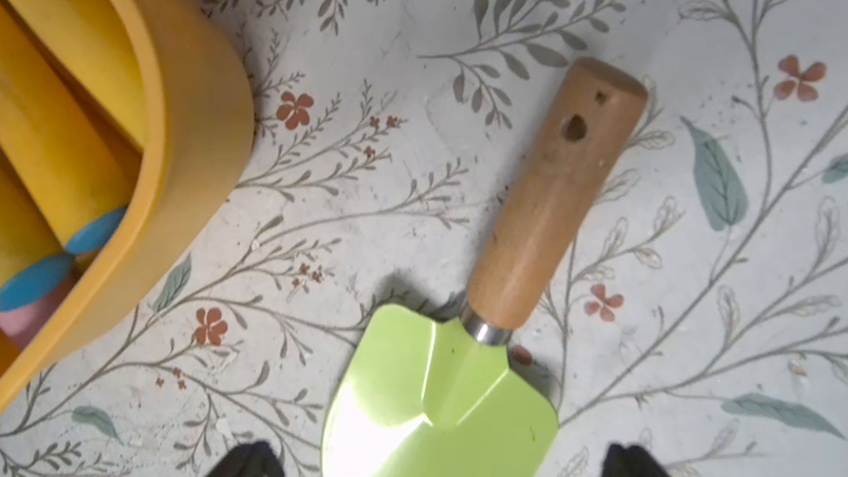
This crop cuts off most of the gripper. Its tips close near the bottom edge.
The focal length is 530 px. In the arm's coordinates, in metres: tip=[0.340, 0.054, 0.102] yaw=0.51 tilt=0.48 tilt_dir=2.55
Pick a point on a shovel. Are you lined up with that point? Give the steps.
Shovel: pixel (442, 428)
Where the gripper would land: (500, 332)
Error right in the picture ≈ -0.023 m
Error up in the picture ≈ -0.039 m
Picture right, in the arm's axes = (cos(yaw), sin(yaw)) = (cos(0.51), sin(0.51)) = (0.873, 0.488)
Picture up, in the arm's axes = (-sin(yaw), cos(yaw)) = (-0.488, 0.873)
Move = error right × picture right + error up × picture up = -0.023 × (0.873, 0.488) + (-0.039) × (-0.488, 0.873) = (-0.001, -0.045) m
Goal = tip + move = (0.340, 0.054) + (-0.001, -0.045) = (0.339, 0.009) m
Length of the move = √((-0.001)² + (-0.045)²) = 0.045 m
Lined up (within 0.02 m)? 0.045 ≥ 0.02, so no
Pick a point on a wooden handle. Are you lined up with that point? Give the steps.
Wooden handle: pixel (593, 117)
Where the gripper would land: (500, 332)
Error right in the picture ≈ 0.027 m
Error up in the picture ≈ 0.063 m
Picture right, in the arm's axes = (cos(yaw), sin(yaw)) = (cos(0.51), sin(0.51)) = (0.873, 0.488)
Picture up, in the arm's axes = (-sin(yaw), cos(yaw)) = (-0.488, 0.873)
Move = error right × picture right + error up × picture up = 0.027 × (0.873, 0.488) + 0.063 × (-0.488, 0.873) = (-0.007, 0.068) m
Goal = tip + move = (0.340, 0.054) + (-0.007, 0.068) = (0.333, 0.122) m
Length of the move = √((-0.007)² + 0.068²) = 0.068 m
Lined up (within 0.02 m)? 0.068 ≥ 0.02, so no
